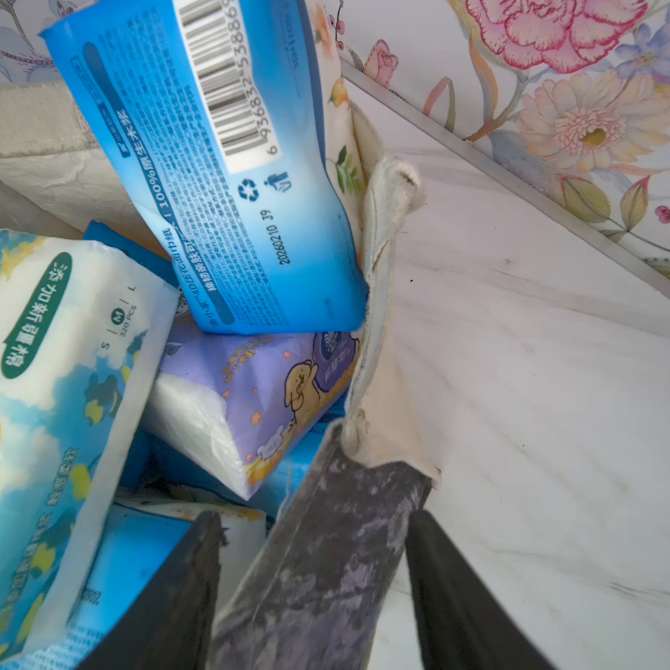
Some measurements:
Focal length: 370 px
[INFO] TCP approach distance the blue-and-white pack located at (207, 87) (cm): 6.3
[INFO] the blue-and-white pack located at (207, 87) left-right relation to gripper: left
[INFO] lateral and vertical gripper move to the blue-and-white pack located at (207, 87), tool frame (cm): 3.1 to the left / 9.6 up
